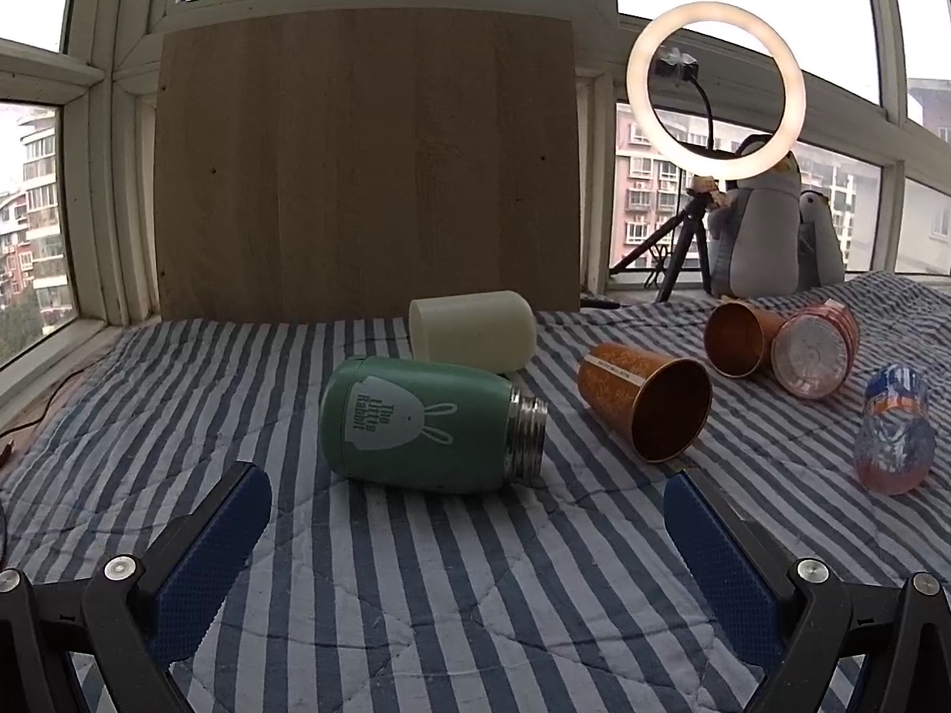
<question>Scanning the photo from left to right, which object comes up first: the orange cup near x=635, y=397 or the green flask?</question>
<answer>the green flask</answer>
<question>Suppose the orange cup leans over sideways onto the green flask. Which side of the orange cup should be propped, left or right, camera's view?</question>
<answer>left</answer>
